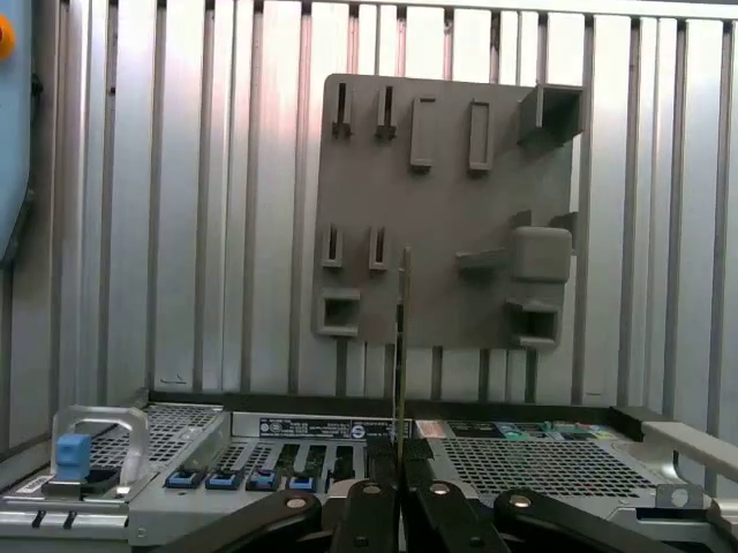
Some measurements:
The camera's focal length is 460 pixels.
<question>Let me know the depth of the spot at (630, 380). Answer in a sentence.</question>
<answer>By my estimate, the spot at (630, 380) is 15.1 in from the camera.</answer>
<question>distance from camera to the spot at (556, 89)? Answer in a sentence.</question>
<answer>The z-distance from the camera to the spot at (556, 89) is 13.3 in.</answer>
<question>From the camera's point of view, is the spot at (193, 475) or the spot at (558, 289) farther away? Answer in a sentence.</question>
<answer>Between the spot at (558, 289) and the spot at (193, 475), the more distant from the lens is the spot at (558, 289).</answer>
<question>Could you check if the spot at (487, 169) is closer to the camera than 8 in? (yes/no)</question>
<answer>No.</answer>
